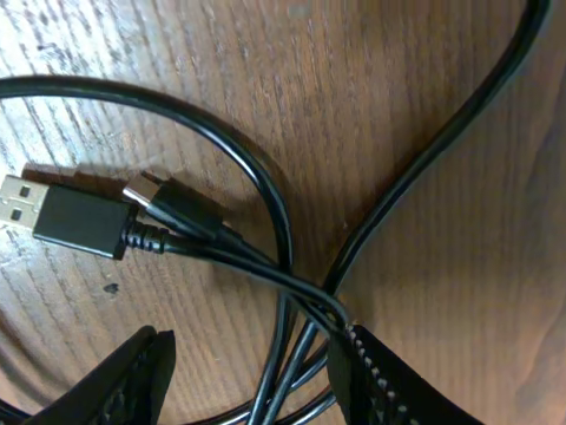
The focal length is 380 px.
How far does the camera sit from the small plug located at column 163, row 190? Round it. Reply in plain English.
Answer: Along the camera's viewing axis, the small plug located at column 163, row 190 is 9 centimeters out.
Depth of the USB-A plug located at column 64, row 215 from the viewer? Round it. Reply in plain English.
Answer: By my estimate, the USB-A plug located at column 64, row 215 is 9 centimeters from the camera.
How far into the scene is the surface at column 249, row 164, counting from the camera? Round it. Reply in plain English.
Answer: In this image, the depth of the surface at column 249, row 164 is roughly 10 centimeters.
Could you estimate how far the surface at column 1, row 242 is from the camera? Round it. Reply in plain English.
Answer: From where the picture was taken, the surface at column 1, row 242 is about 10 centimeters away.
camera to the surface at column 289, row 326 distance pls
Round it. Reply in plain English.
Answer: The camera's distance to the surface at column 289, row 326 comes out to 12 centimeters.
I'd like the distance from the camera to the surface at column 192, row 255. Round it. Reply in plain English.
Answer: Relative to the camera, the surface at column 192, row 255 sits at a depth of 10 centimeters.
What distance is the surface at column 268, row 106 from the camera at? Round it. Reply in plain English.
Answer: Along the camera's viewing axis, the surface at column 268, row 106 is 9 centimeters out.
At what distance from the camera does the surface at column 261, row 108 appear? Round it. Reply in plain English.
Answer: The camera depth at the surface at column 261, row 108 is 9 centimeters.
